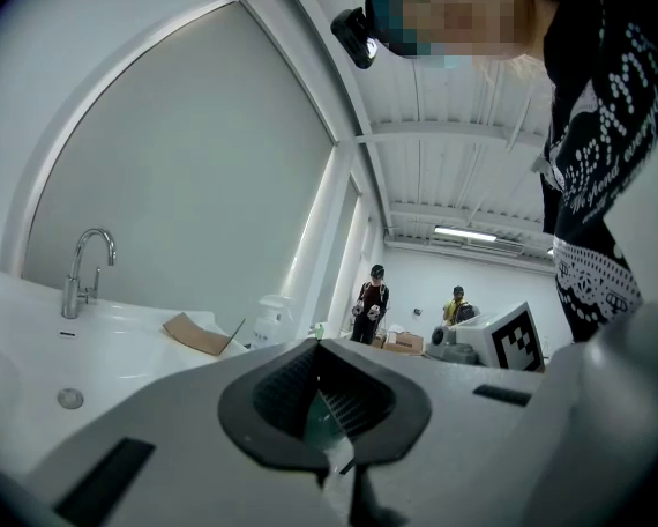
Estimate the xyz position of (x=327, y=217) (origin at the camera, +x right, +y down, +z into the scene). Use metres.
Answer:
(-0.014, -0.417, 1.558)

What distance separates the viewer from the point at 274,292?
1.32 meters

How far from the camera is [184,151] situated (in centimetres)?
53.7

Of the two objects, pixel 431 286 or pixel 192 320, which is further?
pixel 431 286

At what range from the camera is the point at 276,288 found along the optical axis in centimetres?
134.1

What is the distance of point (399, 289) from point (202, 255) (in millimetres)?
4059

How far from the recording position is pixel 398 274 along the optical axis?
4101 millimetres

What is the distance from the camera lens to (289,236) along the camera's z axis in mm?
1366

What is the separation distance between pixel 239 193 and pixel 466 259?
4.72 metres

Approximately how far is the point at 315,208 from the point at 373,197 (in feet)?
5.48

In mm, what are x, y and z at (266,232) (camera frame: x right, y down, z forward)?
(-427, -208, 1127)

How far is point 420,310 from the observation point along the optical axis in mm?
3746

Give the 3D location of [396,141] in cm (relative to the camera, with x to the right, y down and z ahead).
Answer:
(89.5, -156.3, 190.6)

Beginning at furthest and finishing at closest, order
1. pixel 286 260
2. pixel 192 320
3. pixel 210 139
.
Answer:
1. pixel 286 260
2. pixel 210 139
3. pixel 192 320

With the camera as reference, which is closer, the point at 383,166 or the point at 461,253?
the point at 383,166

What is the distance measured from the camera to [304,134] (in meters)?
1.25

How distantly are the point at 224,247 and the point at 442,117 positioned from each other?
94.11 inches

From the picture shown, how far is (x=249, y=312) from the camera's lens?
1.12 metres

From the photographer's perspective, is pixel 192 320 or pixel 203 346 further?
pixel 192 320

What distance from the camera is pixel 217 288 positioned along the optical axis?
85.7 cm

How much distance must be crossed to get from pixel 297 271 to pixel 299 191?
2.241 feet

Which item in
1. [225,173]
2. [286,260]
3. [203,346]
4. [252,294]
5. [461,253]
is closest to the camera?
[203,346]

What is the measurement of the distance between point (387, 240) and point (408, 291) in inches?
52.49
